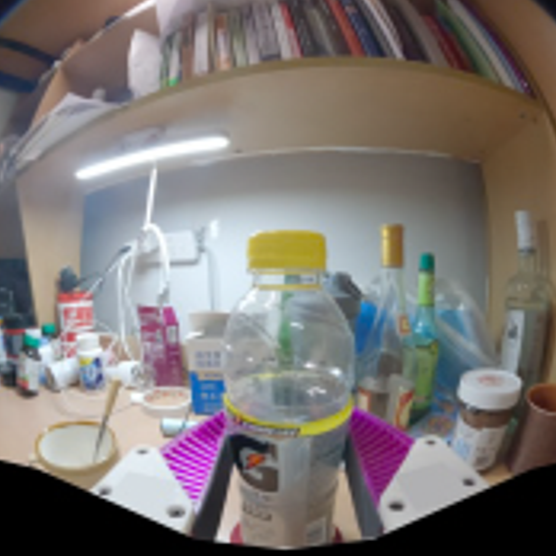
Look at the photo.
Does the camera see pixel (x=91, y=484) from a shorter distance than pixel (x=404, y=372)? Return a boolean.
true
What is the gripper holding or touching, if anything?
It seems to be holding a clear bottle with a yellow cap.
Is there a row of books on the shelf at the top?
Yes, there is.
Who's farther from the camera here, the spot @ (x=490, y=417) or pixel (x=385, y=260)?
pixel (x=385, y=260)
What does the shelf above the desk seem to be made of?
The shelf seems to be made of wood or a wood-like board.
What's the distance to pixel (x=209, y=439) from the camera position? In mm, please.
102 mm
